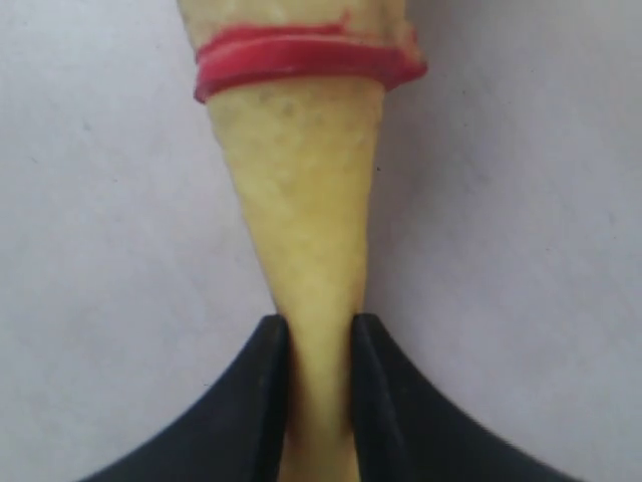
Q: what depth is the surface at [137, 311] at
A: 14.9 centimetres
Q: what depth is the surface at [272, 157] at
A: 9.6 centimetres
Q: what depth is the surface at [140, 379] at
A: 14.8 centimetres
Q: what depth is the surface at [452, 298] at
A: 15.3 centimetres
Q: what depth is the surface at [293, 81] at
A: 9.0 centimetres
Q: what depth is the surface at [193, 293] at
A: 15.0 centimetres
